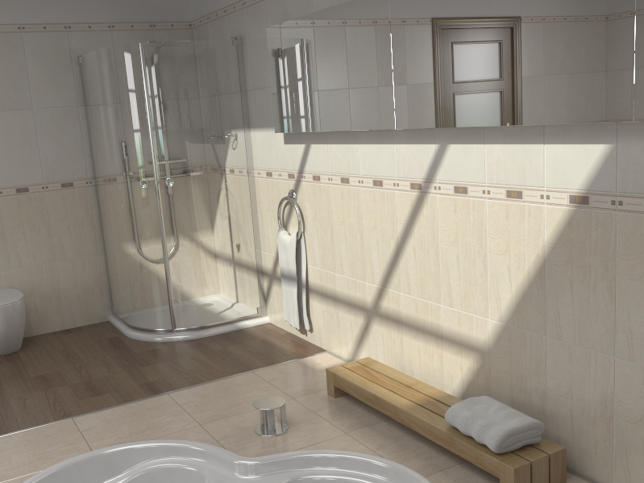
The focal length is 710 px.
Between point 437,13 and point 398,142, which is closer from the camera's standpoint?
point 437,13

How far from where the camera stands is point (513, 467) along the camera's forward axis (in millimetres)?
2506

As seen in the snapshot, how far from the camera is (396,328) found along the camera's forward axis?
3606 millimetres

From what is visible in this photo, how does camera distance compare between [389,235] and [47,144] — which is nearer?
[389,235]

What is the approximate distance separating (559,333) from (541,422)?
337mm

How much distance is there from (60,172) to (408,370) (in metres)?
2.90

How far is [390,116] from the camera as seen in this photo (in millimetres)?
3245

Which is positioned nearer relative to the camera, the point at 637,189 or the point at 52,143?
the point at 637,189

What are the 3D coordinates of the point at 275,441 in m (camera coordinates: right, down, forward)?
(-0.21, 0.88, 3.13)

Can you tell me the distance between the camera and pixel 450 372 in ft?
10.8

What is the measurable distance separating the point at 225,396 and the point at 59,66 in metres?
2.69

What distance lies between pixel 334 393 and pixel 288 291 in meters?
1.05

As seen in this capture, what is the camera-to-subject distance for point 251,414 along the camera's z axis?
3.43m

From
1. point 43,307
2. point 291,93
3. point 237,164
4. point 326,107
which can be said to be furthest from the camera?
point 43,307

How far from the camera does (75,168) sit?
16.5 ft

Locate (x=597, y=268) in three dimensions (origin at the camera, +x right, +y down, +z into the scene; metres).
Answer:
(0.94, 0.09, 2.49)

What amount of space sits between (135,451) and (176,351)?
1.34 meters

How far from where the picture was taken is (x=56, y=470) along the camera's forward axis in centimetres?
295

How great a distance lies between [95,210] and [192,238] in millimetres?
969

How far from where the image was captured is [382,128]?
331 cm

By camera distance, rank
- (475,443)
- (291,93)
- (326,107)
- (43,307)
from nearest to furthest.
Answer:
1. (475,443)
2. (326,107)
3. (291,93)
4. (43,307)

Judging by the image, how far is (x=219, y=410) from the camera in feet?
11.5

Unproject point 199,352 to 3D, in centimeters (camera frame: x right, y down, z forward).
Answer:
(-76, 69, 440)
